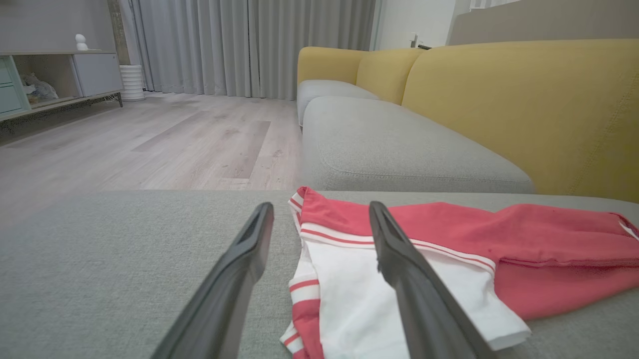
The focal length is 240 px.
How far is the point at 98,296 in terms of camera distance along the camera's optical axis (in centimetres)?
17.3

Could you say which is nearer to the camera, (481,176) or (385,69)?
(481,176)

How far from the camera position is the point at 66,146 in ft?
4.396

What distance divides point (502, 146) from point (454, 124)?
0.903 ft

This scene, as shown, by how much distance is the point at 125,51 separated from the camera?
2.402 meters

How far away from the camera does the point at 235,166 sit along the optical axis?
50.49 inches

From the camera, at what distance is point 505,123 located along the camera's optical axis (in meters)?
0.748

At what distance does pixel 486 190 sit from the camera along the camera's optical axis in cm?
54.9

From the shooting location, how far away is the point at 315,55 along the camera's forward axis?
2487 millimetres

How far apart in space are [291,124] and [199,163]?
1.061 meters

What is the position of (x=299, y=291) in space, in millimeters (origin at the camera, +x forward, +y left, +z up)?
(165, 13, -69)

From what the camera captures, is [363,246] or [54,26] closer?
[363,246]

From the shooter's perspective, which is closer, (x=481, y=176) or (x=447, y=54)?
(x=481, y=176)

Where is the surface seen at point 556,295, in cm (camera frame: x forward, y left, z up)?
(18.2, -18.7, -8.3)

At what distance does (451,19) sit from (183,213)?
1.936 m

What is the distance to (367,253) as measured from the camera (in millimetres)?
199

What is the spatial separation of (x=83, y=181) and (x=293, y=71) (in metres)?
2.802
